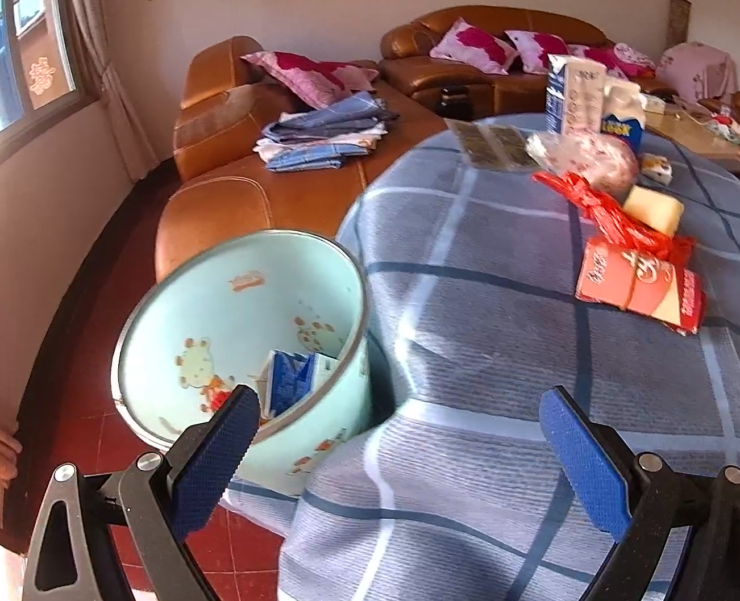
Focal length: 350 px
Input: Is the spot at pixel (207, 371) in front of the spot at pixel (142, 63), as seen from the camera?
(1) Yes
(2) No
Output: (1)
Input: Measure the spot at pixel (320, 205) to the spot at pixel (169, 334), straight line.
(1) 92.2 cm
(2) 60.9 cm
Output: (2)
Input: Find the depth of the spot at pixel (455, 227).
(1) 12.9 cm
(2) 26.6 cm
Output: (2)
Input: Is the spot at pixel (320, 205) farther from the camera than the spot at pixel (283, 383)?
(1) No
(2) Yes
Output: (2)
Input: What's the camera depth reading for the spot at pixel (274, 410)?
(1) 20.3 cm
(2) 30.0 cm
Output: (2)
Input: distance the spot at pixel (142, 63) and the spot at pixel (455, 227)
(1) 143.1 cm
(2) 281.7 cm
(3) 72.7 cm
(4) 554.5 cm
Output: (2)
